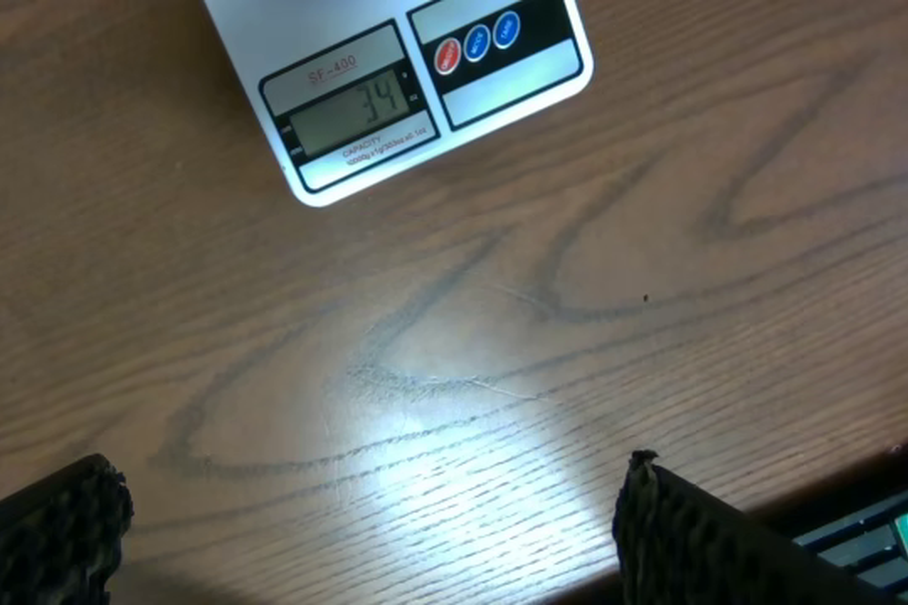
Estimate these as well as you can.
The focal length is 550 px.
<question>How much left-right adjustment before the fingers are lined up with the scale at (x=542, y=76)? Give it in cm.</question>
<answer>right by 7.6cm</answer>
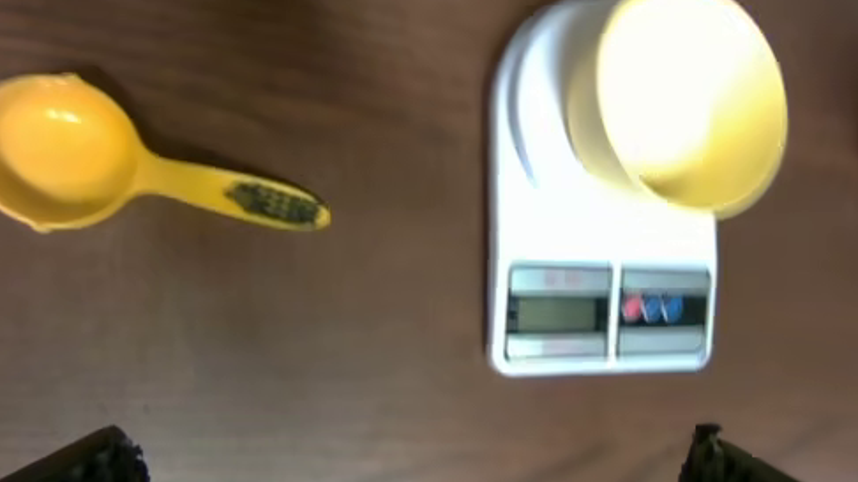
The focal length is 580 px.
<question>How much left-right adjustment before the fingers are lined up with the yellow scoop at (x=43, y=149)? Give it in cm.</question>
<answer>left by 16.6cm</answer>
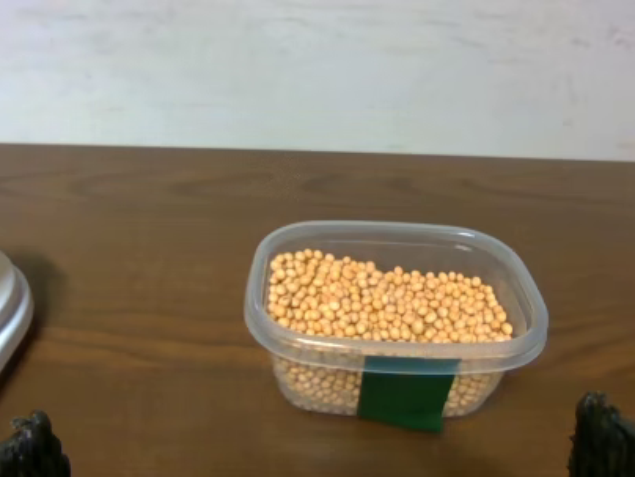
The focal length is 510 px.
<question>How much left-right adjustment before the fingers are lined up with the green label at (x=406, y=395)? Give it in cm.</question>
<answer>right by 5.2cm</answer>
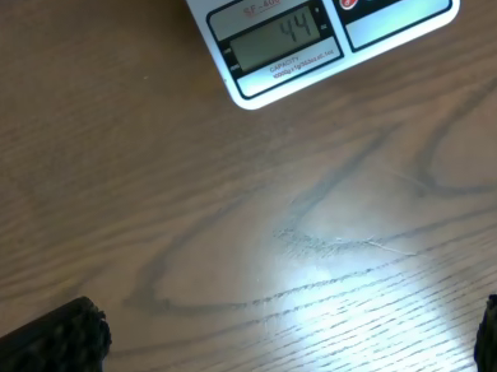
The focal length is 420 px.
<question>How much left-right adjustment before the fingers are lined up with the display at (x=278, y=40)? Give it in cm.</question>
<answer>left by 1.0cm</answer>
